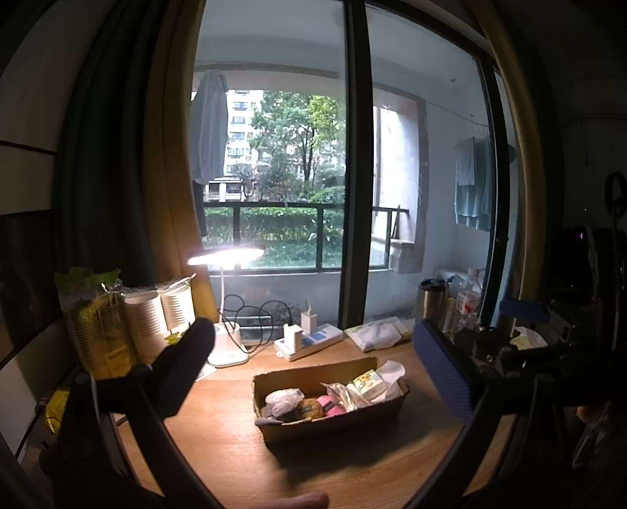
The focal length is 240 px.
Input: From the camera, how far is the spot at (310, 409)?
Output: 33.7 cm
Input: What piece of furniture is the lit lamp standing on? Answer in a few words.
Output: a wooden desk or table
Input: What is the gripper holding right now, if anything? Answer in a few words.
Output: nothing
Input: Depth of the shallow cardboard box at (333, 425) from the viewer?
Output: 30.9 cm
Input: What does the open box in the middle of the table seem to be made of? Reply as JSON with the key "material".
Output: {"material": "cardboard"}
